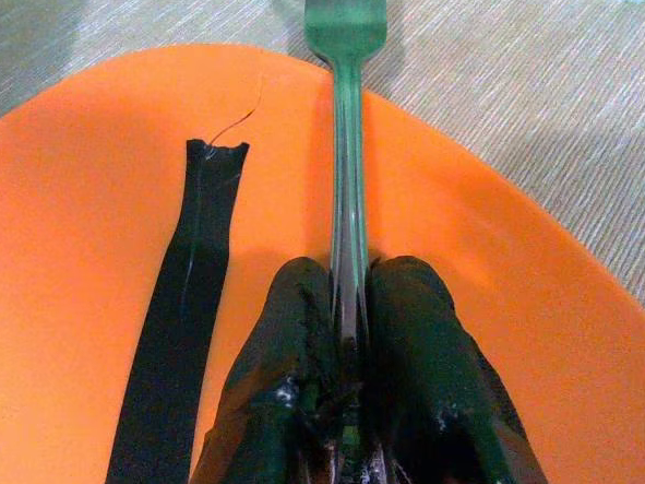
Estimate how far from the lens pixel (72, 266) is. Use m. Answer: approximately 0.110m
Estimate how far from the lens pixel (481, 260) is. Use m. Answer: approximately 0.102m
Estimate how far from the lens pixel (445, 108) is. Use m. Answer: approximately 0.134m
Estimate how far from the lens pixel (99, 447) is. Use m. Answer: approximately 0.092m
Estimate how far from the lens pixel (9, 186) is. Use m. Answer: approximately 0.118m
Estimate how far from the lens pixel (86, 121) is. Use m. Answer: approximately 0.127m
